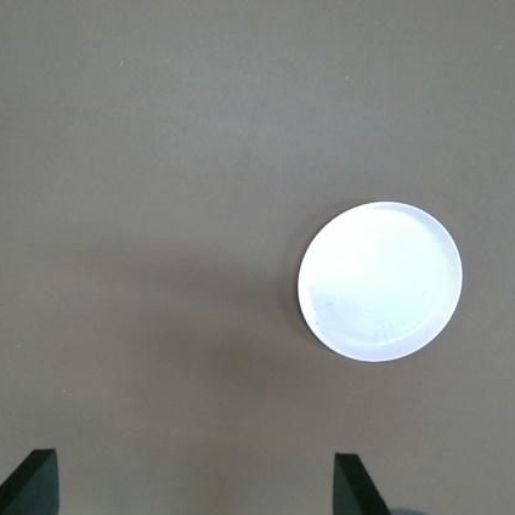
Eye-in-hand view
The white plate located at x=380, y=273 is approximately 7.3 in in width.
Relative to the camera, the white plate located at x=380, y=273 sits at a depth of 21.4 in.
